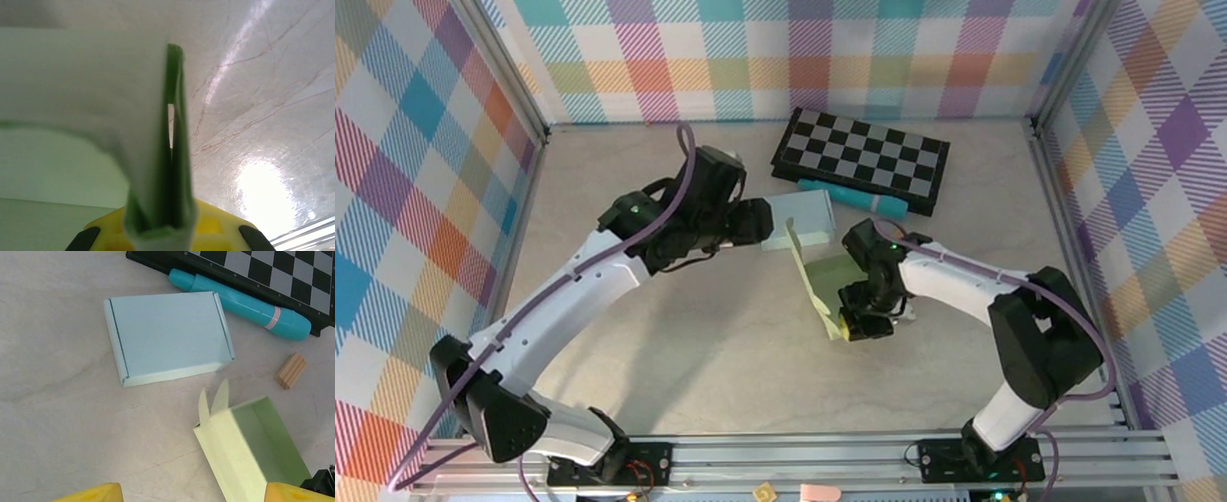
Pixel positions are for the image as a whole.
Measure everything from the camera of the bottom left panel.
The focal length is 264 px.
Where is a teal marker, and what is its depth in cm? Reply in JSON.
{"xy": [242, 296], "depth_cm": 39.2}
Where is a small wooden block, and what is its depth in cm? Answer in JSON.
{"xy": [291, 369], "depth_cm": 42.3}
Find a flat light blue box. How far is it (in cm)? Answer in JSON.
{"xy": [169, 336], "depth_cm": 33.3}
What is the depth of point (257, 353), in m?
0.42
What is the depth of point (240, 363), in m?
0.41
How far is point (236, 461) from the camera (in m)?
0.28
